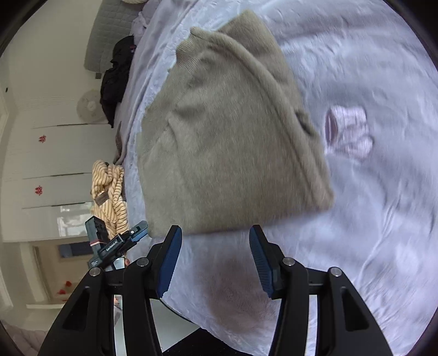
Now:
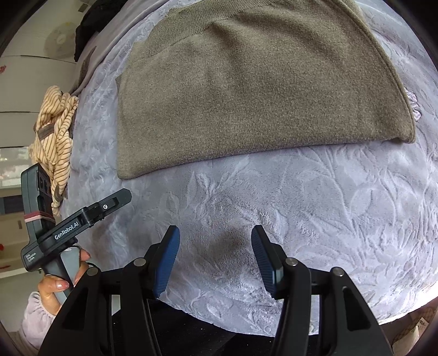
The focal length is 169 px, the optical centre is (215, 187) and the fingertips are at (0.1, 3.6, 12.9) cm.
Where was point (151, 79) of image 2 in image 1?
[152, 172]
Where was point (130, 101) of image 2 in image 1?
[147, 186]
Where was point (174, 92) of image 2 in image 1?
[164, 185]
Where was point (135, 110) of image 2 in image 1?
[150, 193]
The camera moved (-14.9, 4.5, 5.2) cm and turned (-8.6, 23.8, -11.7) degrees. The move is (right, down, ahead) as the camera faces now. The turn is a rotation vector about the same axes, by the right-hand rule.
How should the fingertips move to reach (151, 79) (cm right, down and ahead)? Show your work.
Same point in image 1: (152, 172)
Lens distortion: too large to triangulate
Depth ≈ 20.1 cm
Right of the camera ≈ -9.5 cm
Down from the camera ≈ -16.1 cm
Offset = (right, down, depth) - fingertips = (-9.5, -16.1, 20.1) - (0.1, 3.6, 12.9) = (-9.6, -19.7, 7.2) cm
Between the fingers? no
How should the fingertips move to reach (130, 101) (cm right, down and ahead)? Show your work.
Same point in image 1: (147, 186)
Lens distortion: too large to triangulate
Depth ≈ 22.5 cm
Right of the camera ≈ -13.8 cm
Down from the camera ≈ -14.1 cm
Offset = (right, down, depth) - fingertips = (-13.8, -14.1, 22.5) - (0.1, 3.6, 12.9) = (-13.9, -17.7, 9.6) cm
Between the fingers? no
